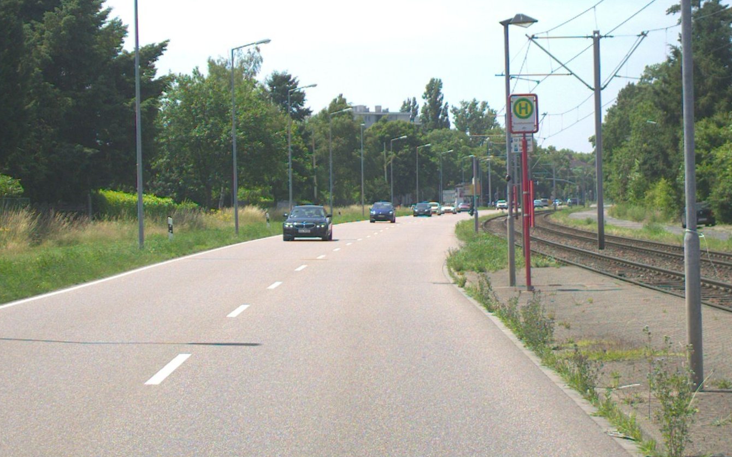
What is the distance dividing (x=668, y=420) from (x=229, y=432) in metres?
2.99

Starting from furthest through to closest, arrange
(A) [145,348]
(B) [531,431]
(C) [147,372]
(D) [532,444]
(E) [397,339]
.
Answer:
(E) [397,339] → (A) [145,348] → (C) [147,372] → (B) [531,431] → (D) [532,444]

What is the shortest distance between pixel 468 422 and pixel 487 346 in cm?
662

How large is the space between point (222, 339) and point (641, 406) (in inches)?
303

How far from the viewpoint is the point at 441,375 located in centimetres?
1673

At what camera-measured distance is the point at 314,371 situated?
667 inches

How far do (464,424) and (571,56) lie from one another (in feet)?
167

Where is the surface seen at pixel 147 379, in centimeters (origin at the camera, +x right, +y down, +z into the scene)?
(-188, 129, 1608)

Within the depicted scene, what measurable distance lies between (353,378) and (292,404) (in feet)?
6.87

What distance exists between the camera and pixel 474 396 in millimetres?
15126

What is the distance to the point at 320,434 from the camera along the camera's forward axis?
41.1ft

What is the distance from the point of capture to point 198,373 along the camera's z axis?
16.6 m

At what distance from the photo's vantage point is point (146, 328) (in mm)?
22151

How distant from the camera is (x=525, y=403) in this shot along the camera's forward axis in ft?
47.8

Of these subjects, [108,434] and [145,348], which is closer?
[108,434]

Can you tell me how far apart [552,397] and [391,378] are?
1.89m

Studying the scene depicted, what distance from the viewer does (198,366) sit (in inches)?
682

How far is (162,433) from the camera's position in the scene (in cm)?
1243

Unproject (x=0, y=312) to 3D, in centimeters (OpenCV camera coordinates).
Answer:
(-506, 115, 2590)

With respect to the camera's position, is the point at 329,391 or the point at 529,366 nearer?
the point at 329,391

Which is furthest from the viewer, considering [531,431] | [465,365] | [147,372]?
[465,365]

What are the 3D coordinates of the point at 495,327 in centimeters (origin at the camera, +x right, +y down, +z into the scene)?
(157, 120, 2267)

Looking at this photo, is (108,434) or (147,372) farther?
(147,372)
